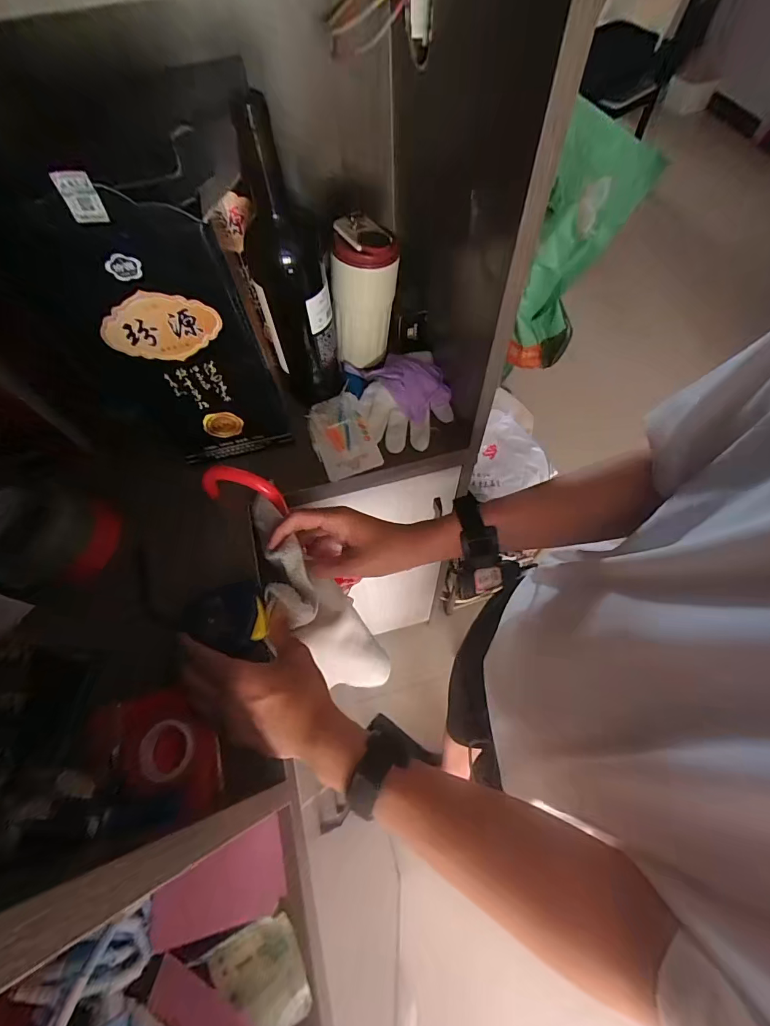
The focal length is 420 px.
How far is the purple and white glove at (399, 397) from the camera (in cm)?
54.3
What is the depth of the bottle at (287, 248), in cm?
44.4
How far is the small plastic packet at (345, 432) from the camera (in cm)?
52.5
